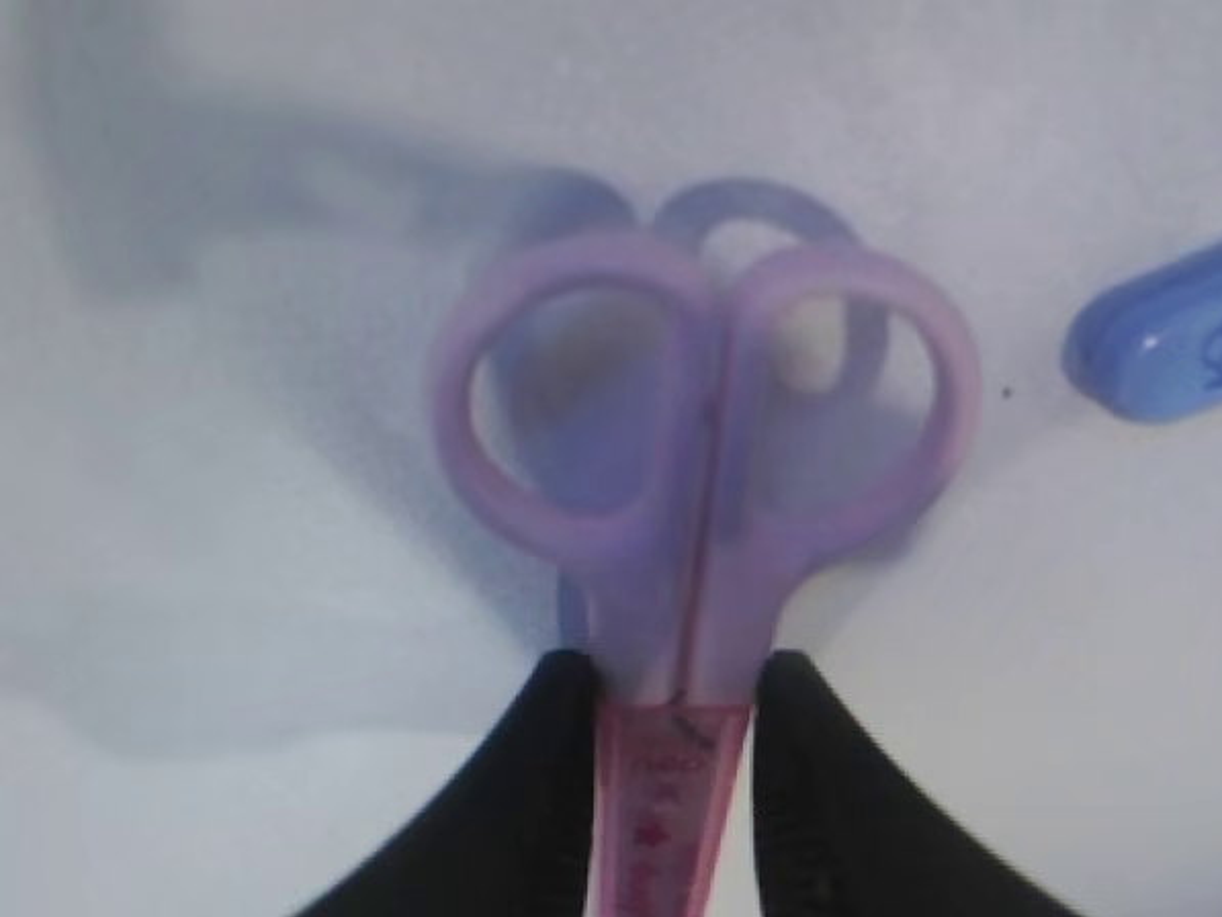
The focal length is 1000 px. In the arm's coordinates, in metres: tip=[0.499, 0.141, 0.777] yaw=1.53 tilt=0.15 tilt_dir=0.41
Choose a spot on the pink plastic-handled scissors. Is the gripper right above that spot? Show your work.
Pink plastic-handled scissors: at (684, 572)
Spot straight below the gripper: (675, 723)
Offset right in the image ≈ 0.001 m
Offset up in the image ≈ 0.019 m
Image right, in the arm's axes = (cos(yaw), sin(yaw)) = (cos(1.53), sin(1.53)) = (0.041, 0.999)
Image up, in the arm's axes = (-sin(yaw), cos(yaw)) = (-0.999, 0.041)
Move = offset right × image right + offset up × image up = 0.001 × (0.041, 0.999) + 0.019 × (-0.999, 0.041) = (-0.019, 0.002) m
Target = tip + move = (0.499, 0.141) + (-0.019, 0.002) = (0.480, 0.143) m
Length of the move = √((-0.019)² + 0.002²) = 0.019 m
Lined up (within 0.02 m)? 0.019 < 0.02, so yes
